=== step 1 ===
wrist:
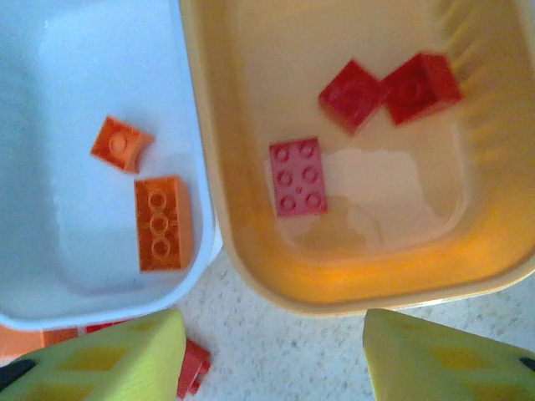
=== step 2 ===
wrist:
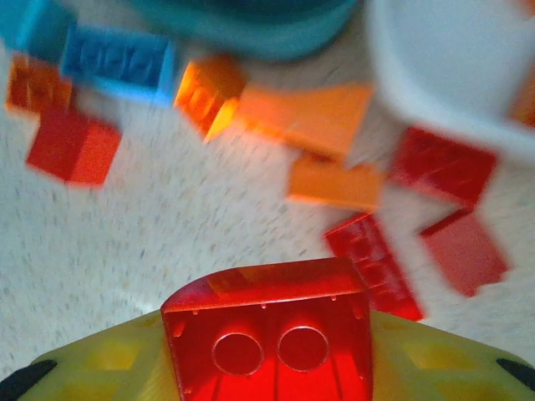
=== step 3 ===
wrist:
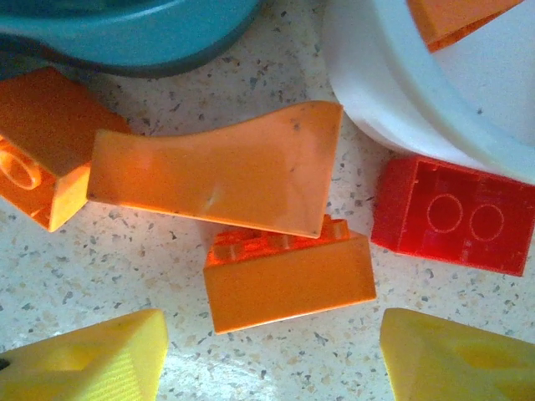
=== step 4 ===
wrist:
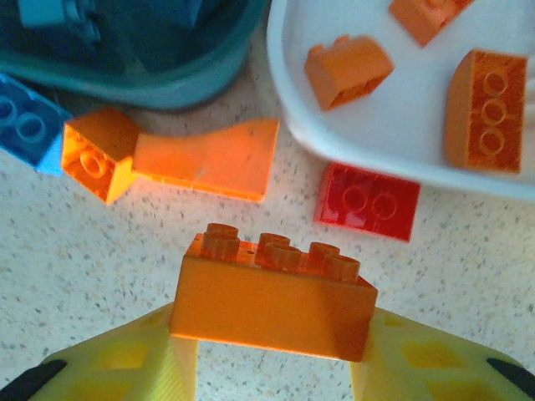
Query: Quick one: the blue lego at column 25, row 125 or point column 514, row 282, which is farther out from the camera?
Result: point column 514, row 282
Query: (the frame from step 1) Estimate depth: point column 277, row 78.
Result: ~23.0 centimetres
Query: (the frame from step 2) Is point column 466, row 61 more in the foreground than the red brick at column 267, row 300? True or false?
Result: false
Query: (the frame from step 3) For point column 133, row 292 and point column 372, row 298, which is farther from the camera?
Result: point column 133, row 292
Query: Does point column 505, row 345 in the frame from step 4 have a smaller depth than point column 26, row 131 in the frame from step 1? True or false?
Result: true
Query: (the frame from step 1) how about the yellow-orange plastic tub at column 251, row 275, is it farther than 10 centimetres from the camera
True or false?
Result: true
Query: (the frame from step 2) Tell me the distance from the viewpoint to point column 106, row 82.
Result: ~19.1 centimetres
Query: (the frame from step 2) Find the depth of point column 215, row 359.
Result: ~7.1 centimetres
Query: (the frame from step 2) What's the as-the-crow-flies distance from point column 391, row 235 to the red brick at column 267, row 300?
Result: ~14.6 centimetres
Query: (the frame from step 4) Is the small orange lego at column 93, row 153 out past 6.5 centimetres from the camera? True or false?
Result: true
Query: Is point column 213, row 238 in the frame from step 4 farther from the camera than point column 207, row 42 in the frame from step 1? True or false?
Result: false
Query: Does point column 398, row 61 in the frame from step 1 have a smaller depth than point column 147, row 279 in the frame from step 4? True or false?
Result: false
